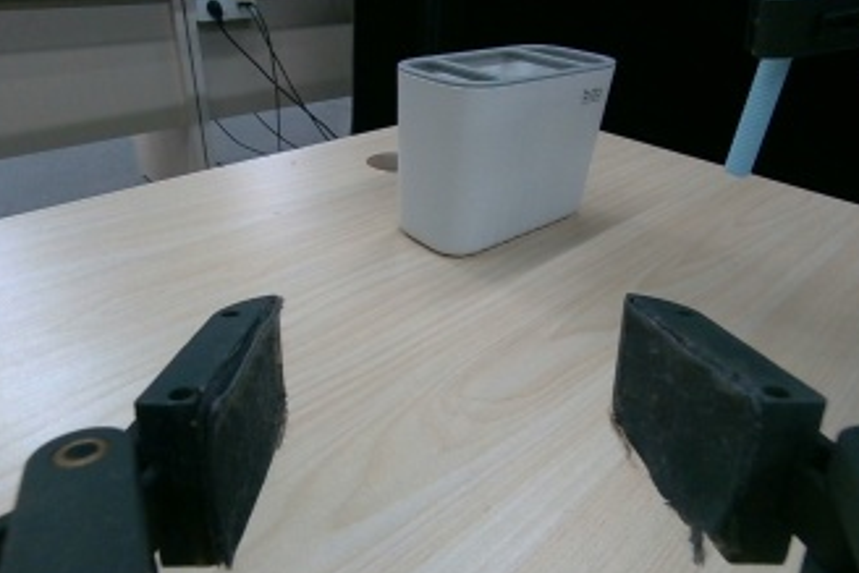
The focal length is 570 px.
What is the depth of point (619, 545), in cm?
20.5
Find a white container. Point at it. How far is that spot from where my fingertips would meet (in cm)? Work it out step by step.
Where the fingertips would meet: at (454, 330), depth ≈ 11.4 cm
White container: at (501, 105), depth ≈ 32.0 cm
Ahead = object depth - fingertip depth = 32.0 - 11.4 = 20.6 cm
Right of the fingertips ≈ 4.4 cm
Down from the fingertips ≈ -11.3 cm
Distance = sqrt(ahead^2 + right^2 + down^2) = sqrt(20.6^2 + 4.4^2 + (-11.3)^2) = 23.9 cm
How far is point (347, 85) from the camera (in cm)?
179.0
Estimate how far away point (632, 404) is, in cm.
9.7
